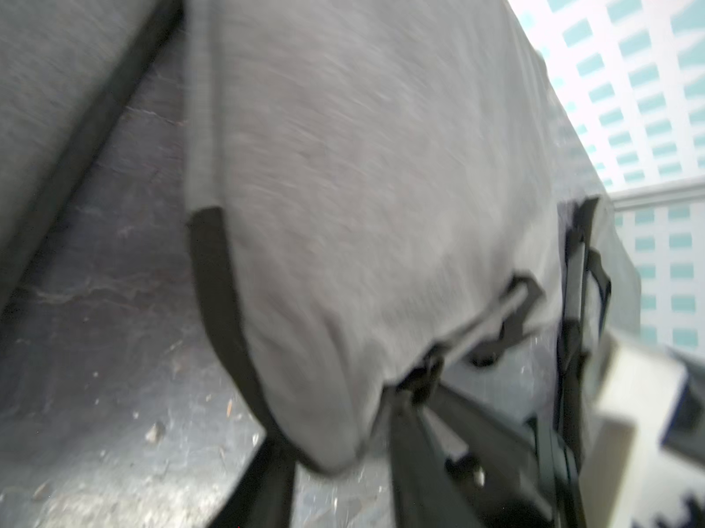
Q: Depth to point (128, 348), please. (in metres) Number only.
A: 0.117
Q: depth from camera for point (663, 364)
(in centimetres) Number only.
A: 11.6
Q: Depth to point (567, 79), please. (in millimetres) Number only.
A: 500
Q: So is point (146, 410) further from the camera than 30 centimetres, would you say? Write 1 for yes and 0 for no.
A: 0
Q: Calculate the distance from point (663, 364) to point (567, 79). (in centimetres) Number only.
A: 55.6
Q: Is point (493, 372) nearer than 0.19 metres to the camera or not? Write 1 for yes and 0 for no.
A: 0
